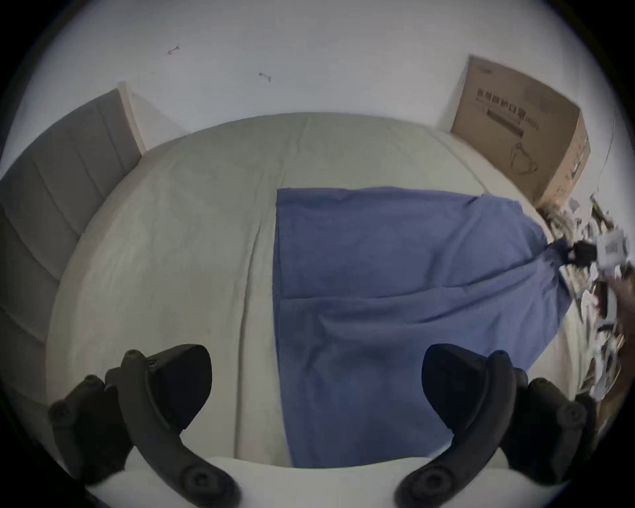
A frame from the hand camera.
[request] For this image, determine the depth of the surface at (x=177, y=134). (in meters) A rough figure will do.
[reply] roughly 0.54 m
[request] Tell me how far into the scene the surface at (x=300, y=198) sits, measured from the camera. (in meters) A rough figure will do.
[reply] roughly 0.26 m
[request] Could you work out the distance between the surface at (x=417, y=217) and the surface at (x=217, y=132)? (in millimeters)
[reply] roughly 650 mm
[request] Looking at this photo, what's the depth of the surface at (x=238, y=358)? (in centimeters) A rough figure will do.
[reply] roughly 14 cm
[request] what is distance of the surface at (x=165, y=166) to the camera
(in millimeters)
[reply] roughly 365 mm
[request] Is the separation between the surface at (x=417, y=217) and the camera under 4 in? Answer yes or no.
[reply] no
